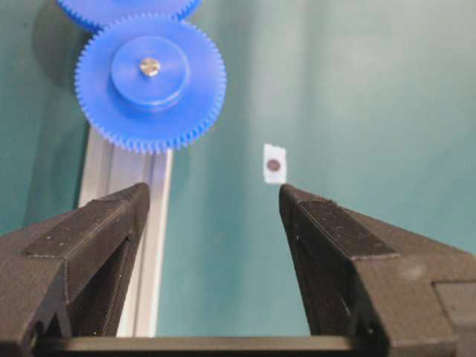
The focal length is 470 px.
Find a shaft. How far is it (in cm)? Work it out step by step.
Pixel: (149, 67)
Opposite edges: (139, 64), (159, 69)
Size in pixels = sqrt((159 - 139)^2 + (69 - 64)^2) = 21 px
Actual size ≈ 1.3 cm
Depth = focal length * actual size / size in pixels = 470 * 1.3 / 21 = 29.1 cm
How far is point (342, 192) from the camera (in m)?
0.37
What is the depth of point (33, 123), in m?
0.37
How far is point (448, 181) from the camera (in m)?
0.38
